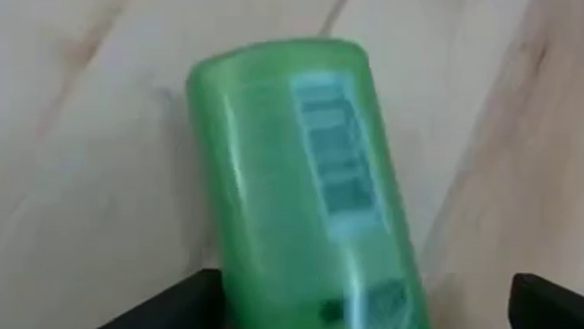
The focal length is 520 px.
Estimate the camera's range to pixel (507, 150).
133 mm
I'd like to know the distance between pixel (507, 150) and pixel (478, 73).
22 mm
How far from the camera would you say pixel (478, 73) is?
137 mm
